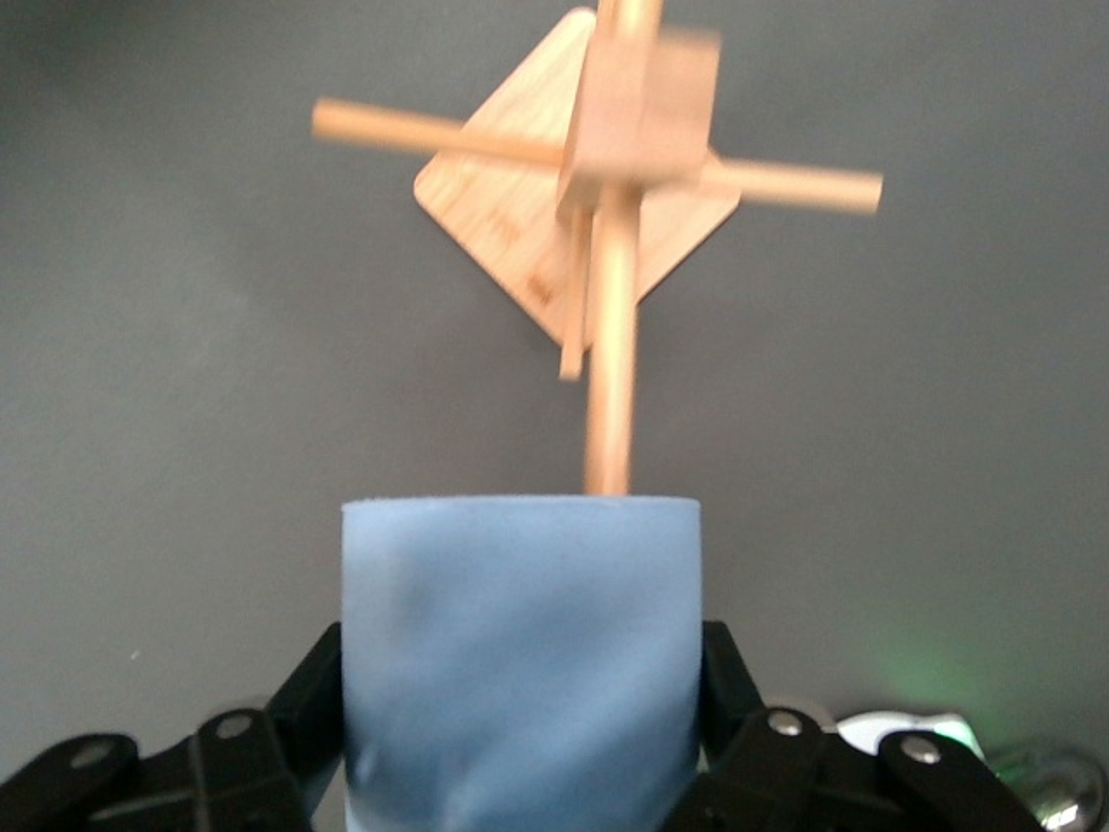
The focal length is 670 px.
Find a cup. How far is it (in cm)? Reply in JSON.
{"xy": [522, 666], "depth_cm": 11.7}
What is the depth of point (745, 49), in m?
0.44
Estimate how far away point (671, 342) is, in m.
0.48
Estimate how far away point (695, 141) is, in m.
0.13
